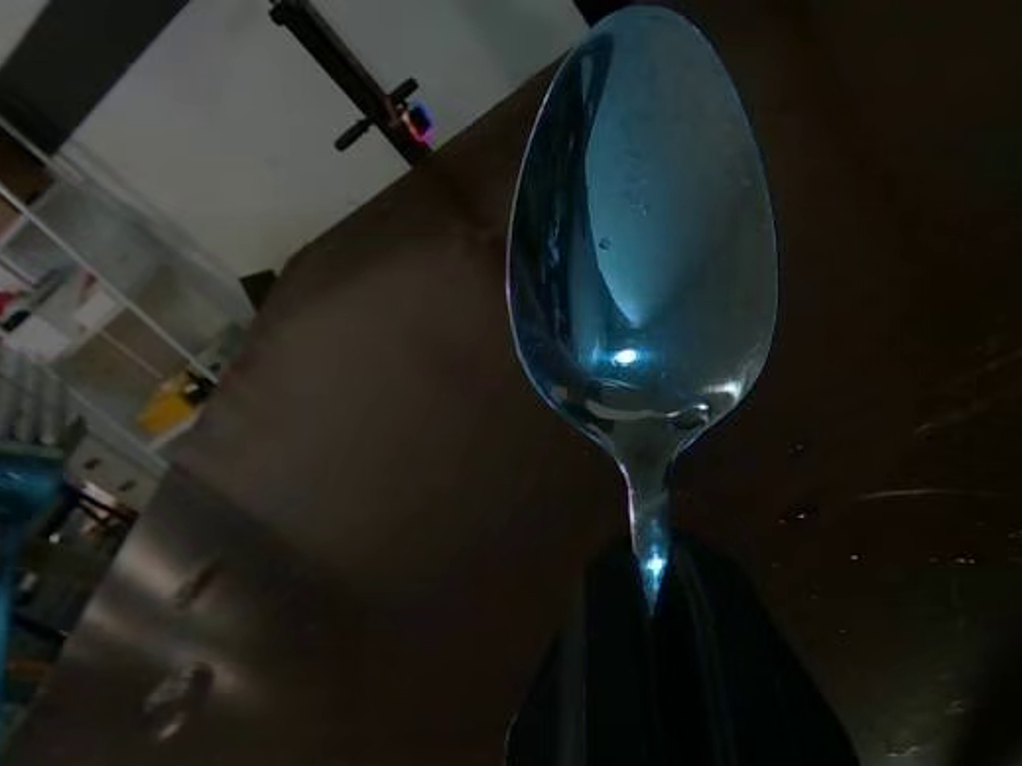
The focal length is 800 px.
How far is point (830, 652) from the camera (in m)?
0.170
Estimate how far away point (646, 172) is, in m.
0.123
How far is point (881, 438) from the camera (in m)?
0.201
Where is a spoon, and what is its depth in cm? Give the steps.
Pixel: (642, 235)
Opposite edges: (507, 283), (776, 283)
Size in pixels = 776 - 507 = 269 px
Physical size: about 4.3 cm
Distance = focal length * physical size / size in pixels = 800 * 4.3 / 269 = 12.8 cm
